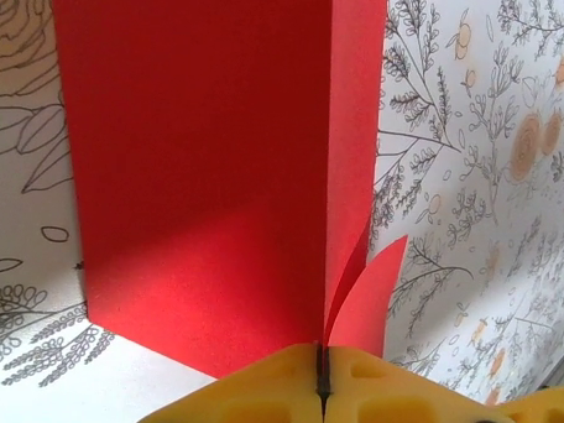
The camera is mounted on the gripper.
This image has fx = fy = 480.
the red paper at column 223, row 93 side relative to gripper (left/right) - Left.
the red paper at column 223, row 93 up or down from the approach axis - Up.
